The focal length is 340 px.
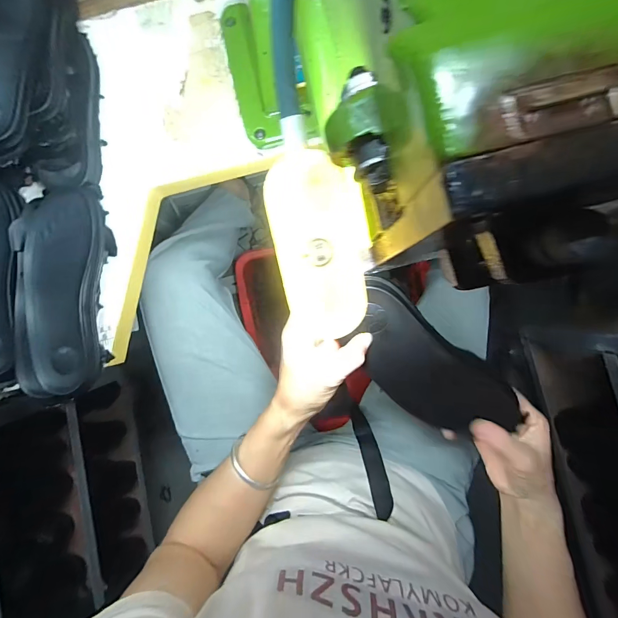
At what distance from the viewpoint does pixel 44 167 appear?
1.293 feet

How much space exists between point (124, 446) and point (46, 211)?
2.933ft

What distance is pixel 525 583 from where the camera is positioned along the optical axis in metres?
0.380

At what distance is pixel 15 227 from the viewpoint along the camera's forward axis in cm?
39.3

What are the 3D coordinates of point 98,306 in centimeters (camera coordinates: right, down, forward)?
(-25.0, -0.5, 39.4)

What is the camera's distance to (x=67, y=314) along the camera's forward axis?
368 millimetres

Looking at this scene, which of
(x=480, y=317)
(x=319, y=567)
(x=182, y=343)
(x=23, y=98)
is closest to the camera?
(x=319, y=567)

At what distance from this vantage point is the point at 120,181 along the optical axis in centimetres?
41.3

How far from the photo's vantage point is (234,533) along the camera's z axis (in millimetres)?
364

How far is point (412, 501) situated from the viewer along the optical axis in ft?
1.447

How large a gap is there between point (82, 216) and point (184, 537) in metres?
0.362

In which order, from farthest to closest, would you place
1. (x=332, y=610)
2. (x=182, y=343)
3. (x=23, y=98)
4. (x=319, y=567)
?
1. (x=182, y=343)
2. (x=23, y=98)
3. (x=319, y=567)
4. (x=332, y=610)

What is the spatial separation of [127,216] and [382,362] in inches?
14.00

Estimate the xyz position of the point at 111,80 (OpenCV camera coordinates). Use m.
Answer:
(-0.253, -0.293, 0.410)

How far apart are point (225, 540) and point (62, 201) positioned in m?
0.417

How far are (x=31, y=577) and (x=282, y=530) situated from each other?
0.658 m

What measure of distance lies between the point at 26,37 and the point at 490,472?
707 mm

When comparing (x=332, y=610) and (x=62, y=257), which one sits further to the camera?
(x=62, y=257)

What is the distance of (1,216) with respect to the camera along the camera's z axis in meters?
0.395

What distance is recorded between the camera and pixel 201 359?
1.653ft

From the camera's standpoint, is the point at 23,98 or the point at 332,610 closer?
the point at 332,610

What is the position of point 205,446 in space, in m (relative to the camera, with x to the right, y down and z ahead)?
(-0.155, 0.201, 0.516)

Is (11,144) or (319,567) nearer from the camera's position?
(319,567)
